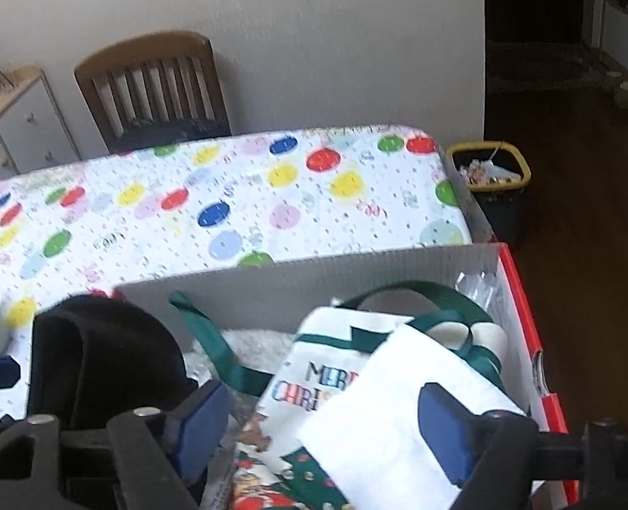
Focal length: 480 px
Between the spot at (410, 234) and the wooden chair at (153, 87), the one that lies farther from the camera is the wooden chair at (153, 87).
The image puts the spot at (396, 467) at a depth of 0.20 metres.
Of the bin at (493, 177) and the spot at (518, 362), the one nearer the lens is the spot at (518, 362).
